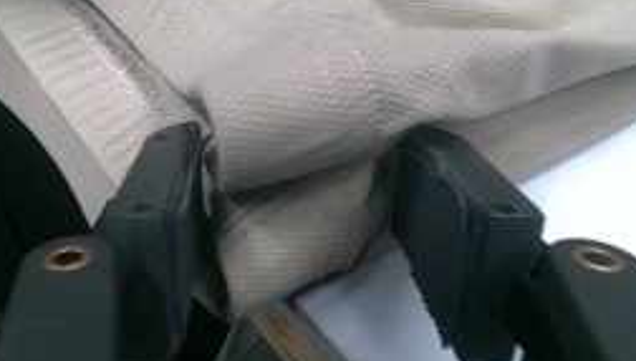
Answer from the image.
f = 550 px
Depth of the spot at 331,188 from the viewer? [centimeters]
10 cm

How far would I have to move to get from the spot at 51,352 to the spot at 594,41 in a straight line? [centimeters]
11 cm

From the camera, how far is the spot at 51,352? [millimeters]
51 mm

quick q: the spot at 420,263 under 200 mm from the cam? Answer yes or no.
yes

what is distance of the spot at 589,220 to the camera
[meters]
0.11 m

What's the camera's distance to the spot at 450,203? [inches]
3 in

